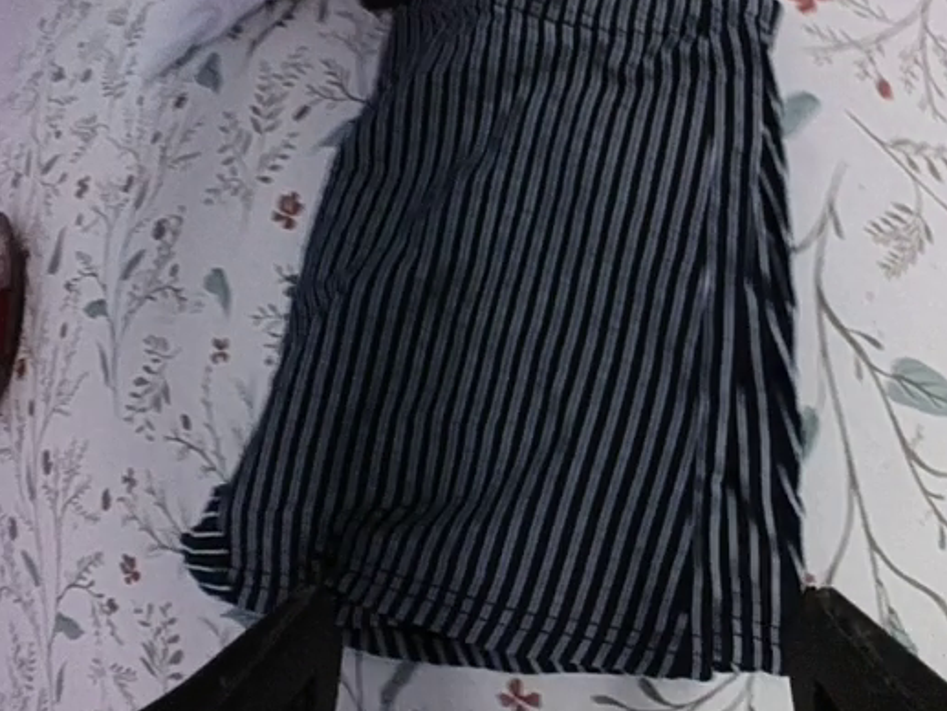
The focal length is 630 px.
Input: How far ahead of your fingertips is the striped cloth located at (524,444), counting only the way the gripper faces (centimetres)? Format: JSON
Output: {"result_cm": 9.2}
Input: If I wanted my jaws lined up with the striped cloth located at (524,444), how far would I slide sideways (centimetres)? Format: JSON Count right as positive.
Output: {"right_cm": -1.2}
